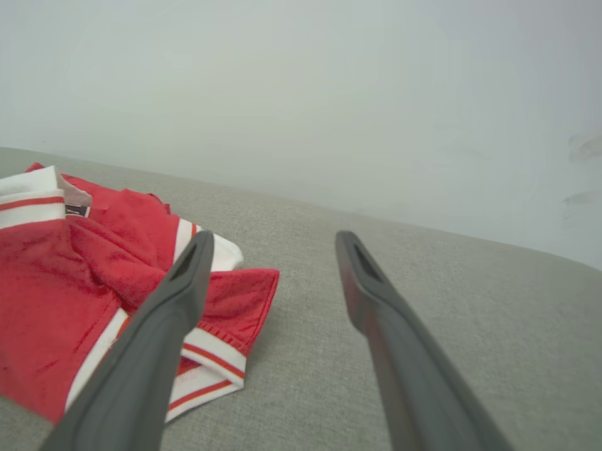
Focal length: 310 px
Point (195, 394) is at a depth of 6.7 in.
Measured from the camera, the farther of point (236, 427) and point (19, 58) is point (19, 58).
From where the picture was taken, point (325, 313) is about 9.4 in away.
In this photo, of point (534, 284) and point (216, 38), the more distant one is point (216, 38).
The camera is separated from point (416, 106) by 20.1 in.
